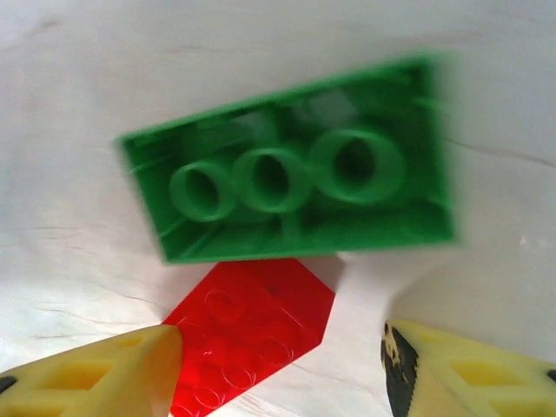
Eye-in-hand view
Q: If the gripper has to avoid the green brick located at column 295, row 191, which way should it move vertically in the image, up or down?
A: down
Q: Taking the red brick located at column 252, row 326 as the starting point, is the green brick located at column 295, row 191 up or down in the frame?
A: up
